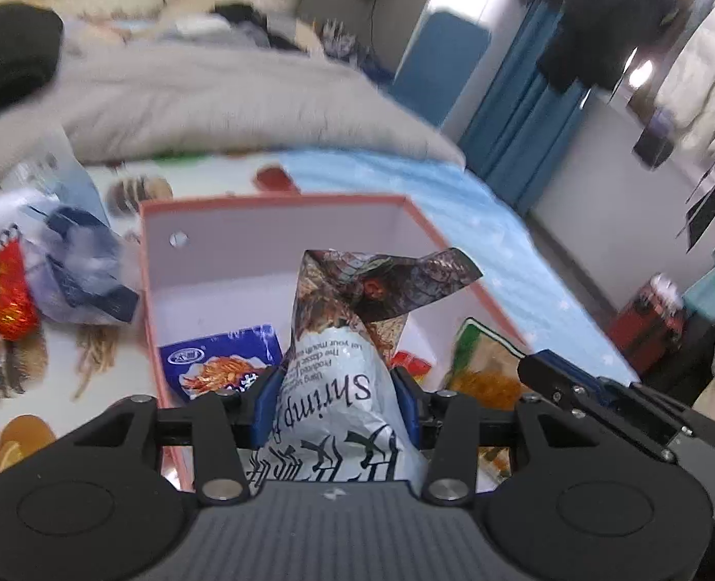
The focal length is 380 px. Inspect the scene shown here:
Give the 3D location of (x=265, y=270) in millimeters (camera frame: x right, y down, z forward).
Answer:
(-106, -23, 433)

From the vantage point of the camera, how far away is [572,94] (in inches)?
63.02

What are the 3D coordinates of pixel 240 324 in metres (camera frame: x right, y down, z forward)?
(-0.121, 0.035, 0.385)

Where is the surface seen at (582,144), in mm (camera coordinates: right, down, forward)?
(1279, -814, 1782)

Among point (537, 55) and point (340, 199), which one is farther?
point (537, 55)

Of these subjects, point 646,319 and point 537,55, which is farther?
point 537,55

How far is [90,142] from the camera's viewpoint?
0.44m

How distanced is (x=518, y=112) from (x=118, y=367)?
89.21 inches

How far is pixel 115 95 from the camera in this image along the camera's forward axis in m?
0.47

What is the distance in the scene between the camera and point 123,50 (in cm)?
61.1

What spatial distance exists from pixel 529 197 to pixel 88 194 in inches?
87.63

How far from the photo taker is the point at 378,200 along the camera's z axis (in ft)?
1.42

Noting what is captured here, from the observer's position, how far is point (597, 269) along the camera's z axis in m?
1.90

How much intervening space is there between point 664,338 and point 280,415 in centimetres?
166.3

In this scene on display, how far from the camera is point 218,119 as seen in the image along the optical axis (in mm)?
554

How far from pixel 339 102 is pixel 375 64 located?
1171mm

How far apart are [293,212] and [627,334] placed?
1.51 m

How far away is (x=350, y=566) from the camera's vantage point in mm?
43

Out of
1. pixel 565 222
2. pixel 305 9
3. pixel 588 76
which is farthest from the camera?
pixel 565 222

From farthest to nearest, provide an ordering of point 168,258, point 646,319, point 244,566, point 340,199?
point 646,319 → point 340,199 → point 168,258 → point 244,566

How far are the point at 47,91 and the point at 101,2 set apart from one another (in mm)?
1164

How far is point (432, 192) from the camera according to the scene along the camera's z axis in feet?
2.38

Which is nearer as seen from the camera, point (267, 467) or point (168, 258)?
point (267, 467)
